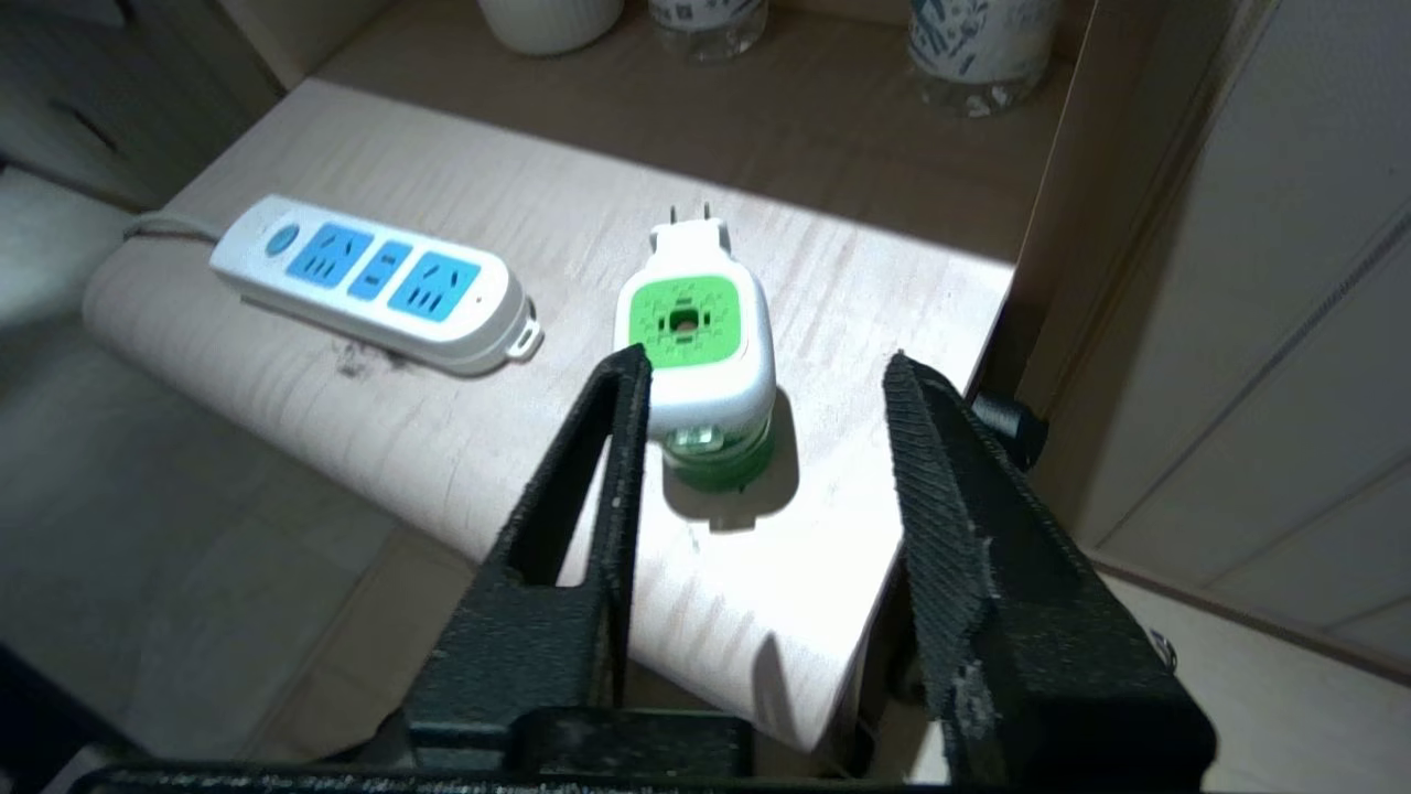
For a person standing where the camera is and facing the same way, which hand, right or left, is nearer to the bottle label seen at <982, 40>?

right

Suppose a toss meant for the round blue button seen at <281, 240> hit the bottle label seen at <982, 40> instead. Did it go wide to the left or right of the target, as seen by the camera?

right

